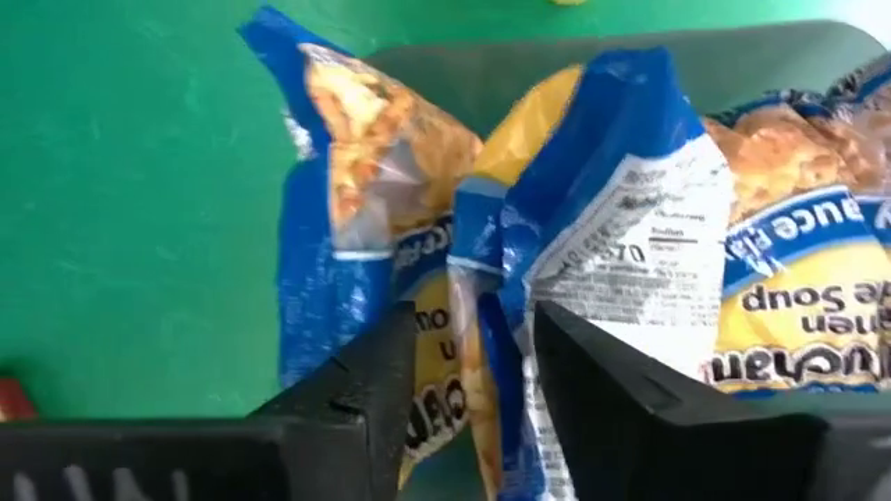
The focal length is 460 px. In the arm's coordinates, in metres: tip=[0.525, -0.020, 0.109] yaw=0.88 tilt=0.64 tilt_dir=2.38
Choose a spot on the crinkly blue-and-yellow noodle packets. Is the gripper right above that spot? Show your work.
Crinkly blue-and-yellow noodle packets: at (613, 237)
Where the gripper would land: (486, 326)
Gap right in the image ≈ 0.025 m
Gap up in the image ≈ 0.018 m
Image right, in the arm's axes = (cos(yaw), sin(yaw)) = (cos(0.88), sin(0.88)) = (0.637, 0.771)
Image up, in the arm's axes = (-sin(yaw), cos(yaw)) = (-0.771, 0.637)
Move = gap right · image right + gap up · image up = 0.025 · (0.637, 0.771) + 0.018 · (-0.771, 0.637) = (0.002, 0.031) m
New position = tip + move = (0.525, -0.020) + (0.002, 0.031) = (0.527, 0.011) m
Distance to move = √(0.002² + 0.031²) = 0.031 m
Lined up (within 0.02 m)? 0.031 ≥ 0.02, so no
